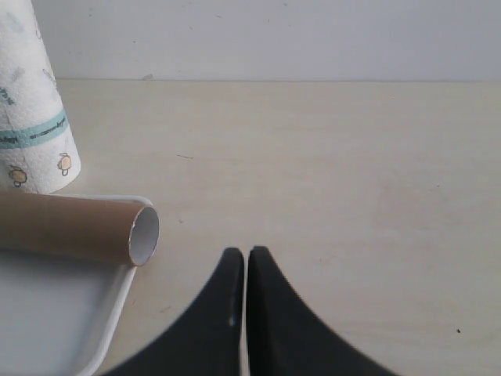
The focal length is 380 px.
(1) In the wrist view, how should the gripper be shifted to sit in line with the tray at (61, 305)?
Solution: left by 14.6 cm and down by 13.4 cm
(2) Estimate the left/right move needed to align the gripper with the roll at (39, 154).
Solution: left by 21.0 cm
(3) Work out how far the roll at (39, 154) is from the camera's viewpoint.
Solution: approximately 39.7 cm
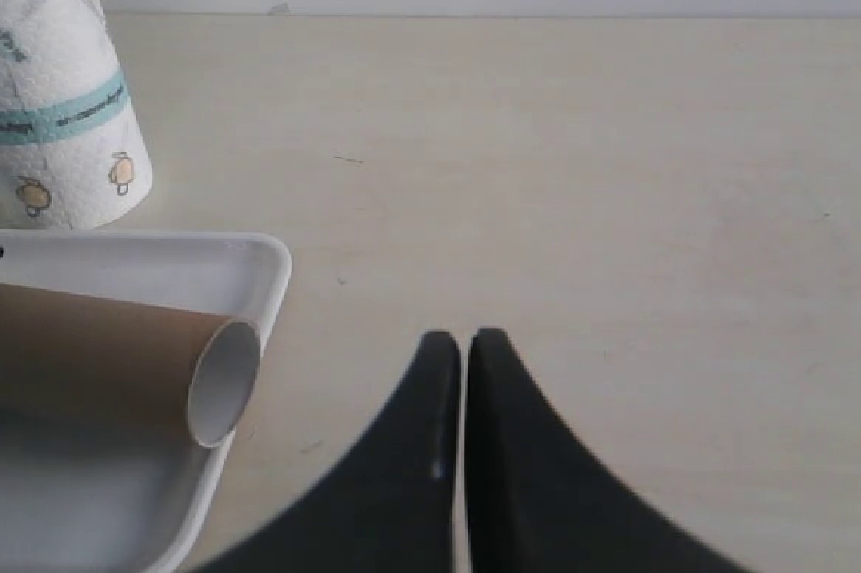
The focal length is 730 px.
(4) In the wrist view, how should the gripper be shifted to sit in line with the tray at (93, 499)?
Solution: left by 14.4 cm and down by 14.1 cm
(5) Estimate the left/right move needed to align the gripper with the cardboard tube.
Solution: left by 10.7 cm
(6) Work out how far the roll at (74, 155) is from the camera's viewpoint.
Solution: approximately 39.7 cm
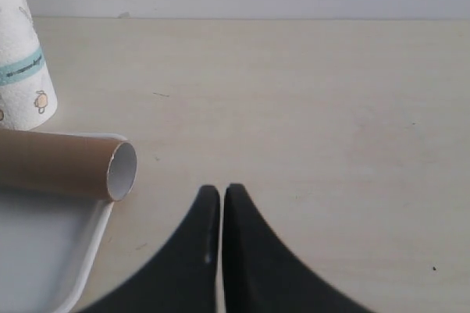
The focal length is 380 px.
(7) In the wrist view, how should the gripper be shifted to sit in line with the tray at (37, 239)?
Solution: left by 14.7 cm and down by 13.3 cm
(8) Estimate the left/right move needed to align the gripper with the roll at (16, 92).
Solution: left by 21.0 cm
(9) Work out how far the tray is from the camera's viewpoint.
Solution: approximately 31.0 cm
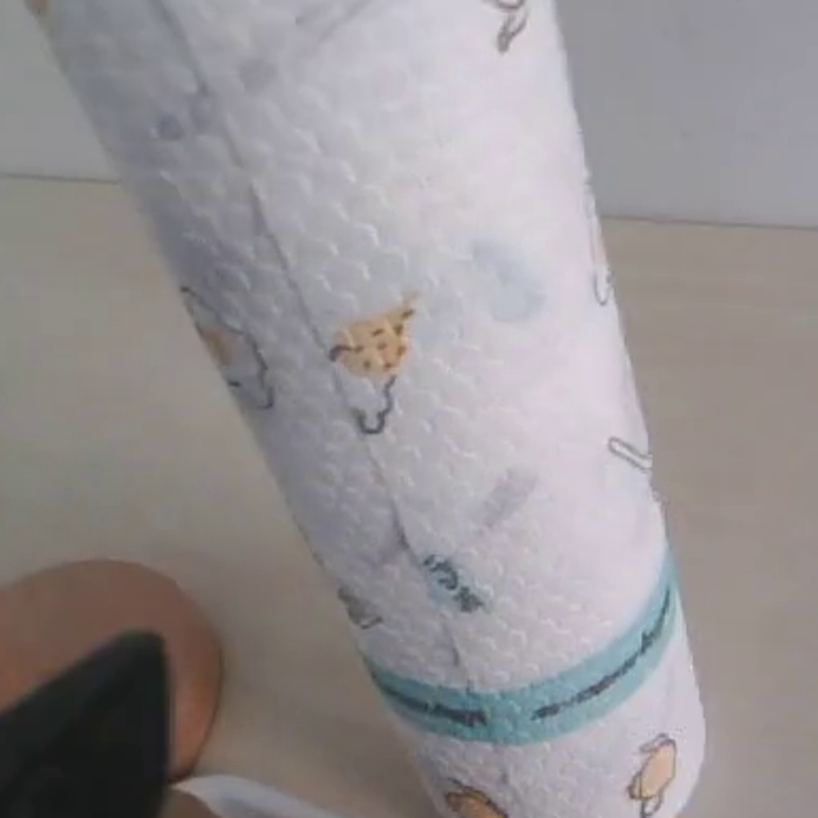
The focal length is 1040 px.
(10) In the wrist view, how should the gripper be shifted to sit in line with the roll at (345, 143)?
Solution: left by 2.8 cm and up by 5.8 cm
(11) Work out how far the roll is from the camera's viewpoint.
Solution: approximately 15.2 cm
